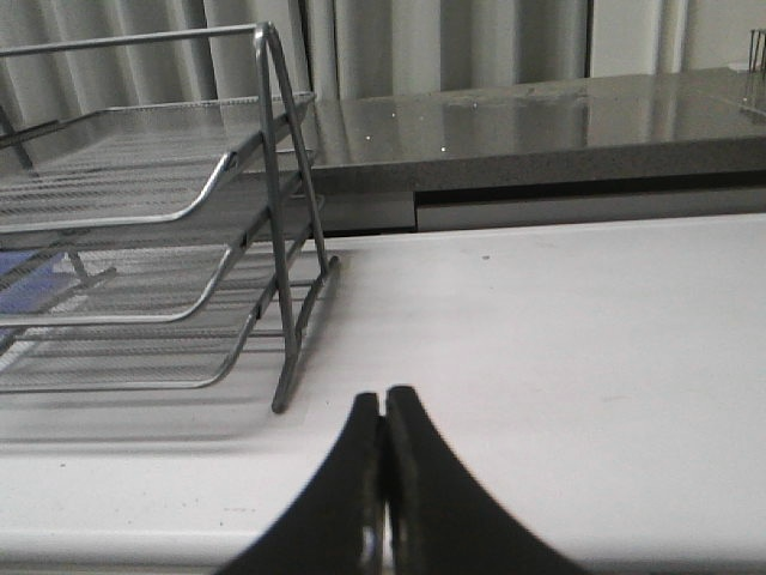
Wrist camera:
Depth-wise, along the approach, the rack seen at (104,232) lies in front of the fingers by 27.9 cm.
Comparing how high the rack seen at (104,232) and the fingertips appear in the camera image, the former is higher.
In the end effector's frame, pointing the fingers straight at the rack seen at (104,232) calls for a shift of 18.7 cm to the left and 4.2 cm down.
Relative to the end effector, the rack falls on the left.
